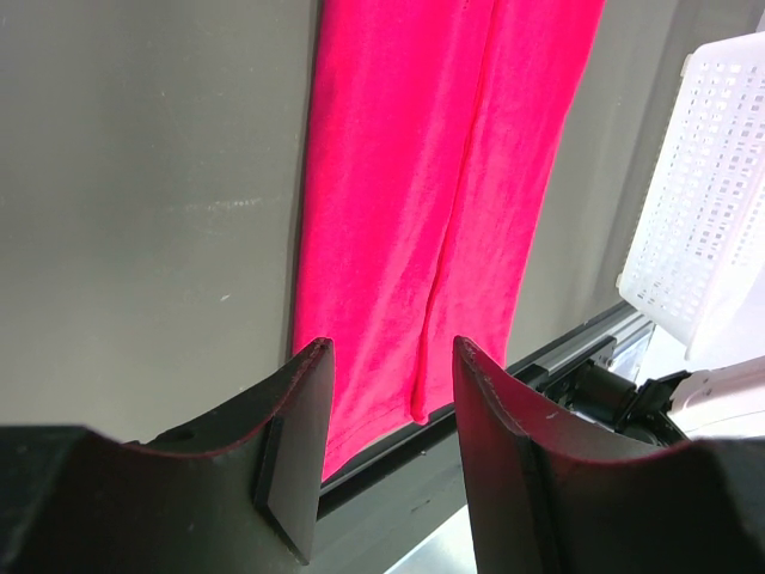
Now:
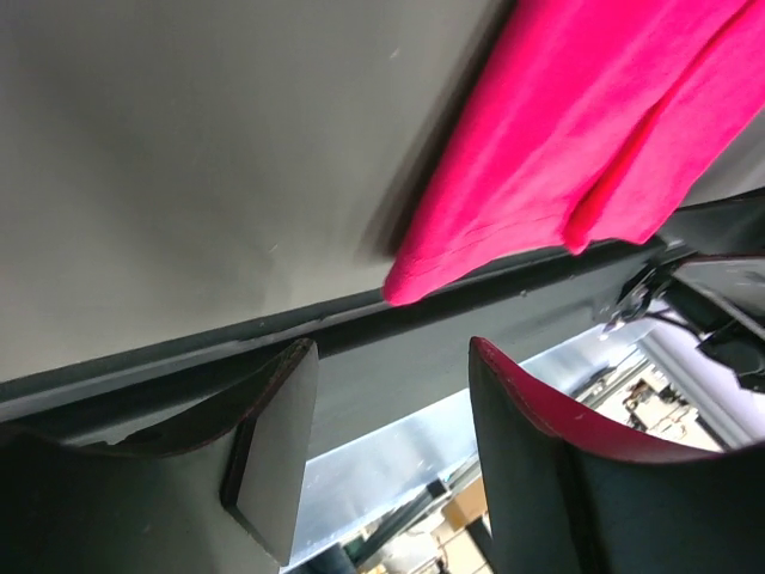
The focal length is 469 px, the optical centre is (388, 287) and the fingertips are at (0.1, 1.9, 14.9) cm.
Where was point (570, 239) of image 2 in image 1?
[416, 417]
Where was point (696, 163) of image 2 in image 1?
[496, 320]
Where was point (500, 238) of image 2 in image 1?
[361, 434]
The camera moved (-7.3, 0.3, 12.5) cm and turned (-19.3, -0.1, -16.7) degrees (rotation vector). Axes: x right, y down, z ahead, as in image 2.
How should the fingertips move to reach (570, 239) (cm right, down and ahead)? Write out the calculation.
In image 1: (416, 417)
Lens distortion: small
Without the rotation = (416, 417) rotated by (19.3, 0.1, 16.7) degrees = (401, 261)
Shift in x = 401 - 570 = -169 px
Pixels from centre = 401 - 388 = 13 px
Depth = (focal length * move right - pixels from centre * move ahead) / shift = (469 * (-7.3) - 13 * 12.5) / (-169) = (-3423.7 - 162.5) / (-169) = -3586.2 / (-169) = 21.2 cm
Right of the camera = (x - centre x) * depth / focal length = (570 - 388) * 21.2 / 469 = 8.2 cm
Down from the camera = (y - centre y) * depth / focal length = (239 - 287) * 21.2 / 469 = -2.2 cm
Offset = (right, down, depth) - fingertips = (8.2, -2.2, 21.2) - (0.1, 1.9, 14.9) = (8.1, -4.1, 6.3) cm
If I closed now, would that point be between the fingertips? no
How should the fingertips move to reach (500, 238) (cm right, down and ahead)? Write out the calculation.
In image 1: (361, 434)
Lens distortion: small
Without the rotation = (361, 434) rotated by (19.3, 0.1, 16.7) degrees = (346, 261)
Shift in x = 346 - 500 = -154 px
Pixels from centre = 346 - 388 = -42 px
Depth = (focal length * move right - pixels from centre * move ahead) / shift = (469 * (-7.3) - (-42) * 12.5) / (-154) = (-3423.7 - (-525)) / (-154) = -2898.7 / (-154) = 18.8 cm
Right of the camera = (x - centre x) * depth / focal length = (500 - 388) * 18.8 / 469 = 4.5 cm
Down from the camera = (y - centre y) * depth / focal length = (238 - 287) * 18.8 / 469 = -2.0 cm
Offset = (right, down, depth) - fingertips = (4.5, -2.0, 18.8) - (0.1, 1.9, 14.9) = (4.4, -3.9, 3.9) cm
If I closed now, would that point be between the fingertips? no
